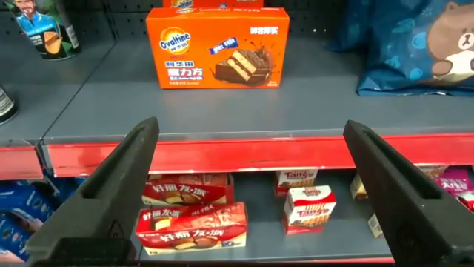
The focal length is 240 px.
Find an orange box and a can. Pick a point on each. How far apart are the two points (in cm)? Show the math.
Orange box: pixel (212, 54), depth ~ 35.2 cm
Can: pixel (43, 21), depth ~ 40.0 cm
Difference in the image plane ~ 29.7 cm
Depth difference = 40.0 - 35.2 = 4.8 cm
Distance = sqrt(difference in the image plane**2 + depth difference**2) = sqrt(29.7**2 + 4.8**2) = 30.1 cm
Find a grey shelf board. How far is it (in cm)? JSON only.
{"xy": [346, 241], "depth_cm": 63.9}
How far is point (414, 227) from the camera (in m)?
0.075
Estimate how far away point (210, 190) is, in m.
0.625
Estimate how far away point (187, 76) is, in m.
0.371
